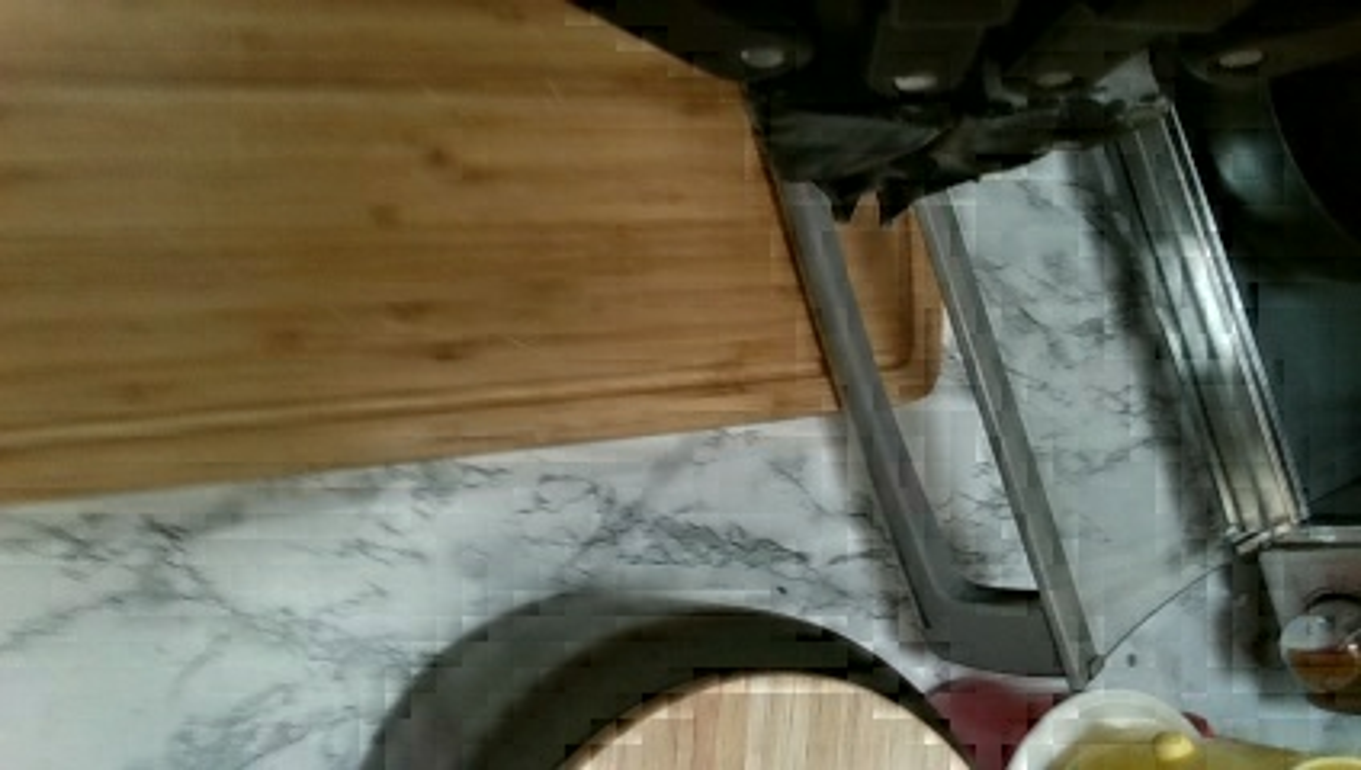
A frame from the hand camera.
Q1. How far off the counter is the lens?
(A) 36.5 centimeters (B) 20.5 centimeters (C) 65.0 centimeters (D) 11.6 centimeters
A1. A

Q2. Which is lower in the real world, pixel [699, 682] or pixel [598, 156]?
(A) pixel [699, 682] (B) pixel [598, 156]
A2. B

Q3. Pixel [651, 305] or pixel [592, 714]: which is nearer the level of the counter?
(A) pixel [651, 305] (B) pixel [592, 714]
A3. A

